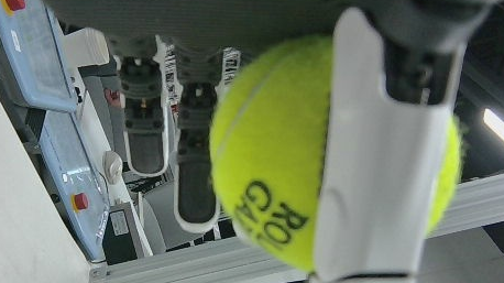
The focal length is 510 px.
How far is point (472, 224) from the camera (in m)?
0.629
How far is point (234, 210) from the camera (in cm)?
10.7
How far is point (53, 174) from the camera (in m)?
0.838
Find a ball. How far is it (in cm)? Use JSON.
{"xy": [271, 119], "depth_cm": 9.4}
